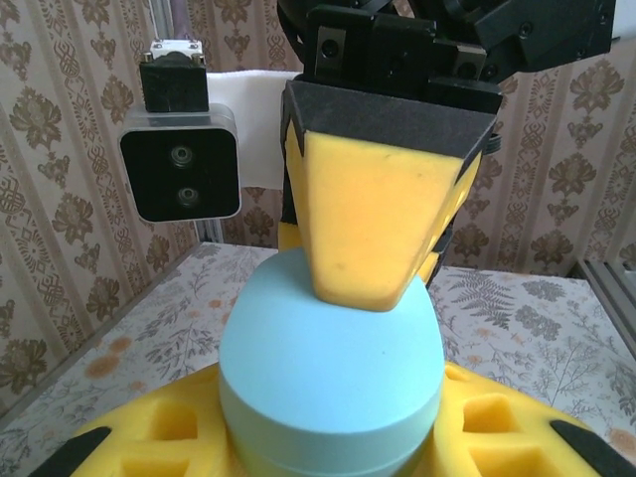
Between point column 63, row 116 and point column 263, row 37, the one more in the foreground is point column 63, row 116.
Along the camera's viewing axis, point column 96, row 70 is 21.6 inches out.
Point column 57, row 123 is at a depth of 19.6 inches.
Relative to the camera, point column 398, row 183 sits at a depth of 3.0 inches.
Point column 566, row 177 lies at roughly 24.6 inches from the camera.
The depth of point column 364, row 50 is 5.0 inches.
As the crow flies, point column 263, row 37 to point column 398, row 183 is 26.3 inches.
